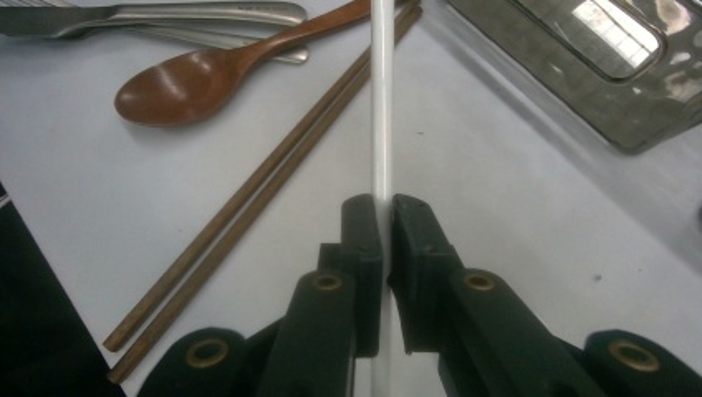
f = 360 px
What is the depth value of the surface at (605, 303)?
Looks like 17.1 centimeters.
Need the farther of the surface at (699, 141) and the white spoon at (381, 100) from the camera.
The surface at (699, 141) is the farther one.
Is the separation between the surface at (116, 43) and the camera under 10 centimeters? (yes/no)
no
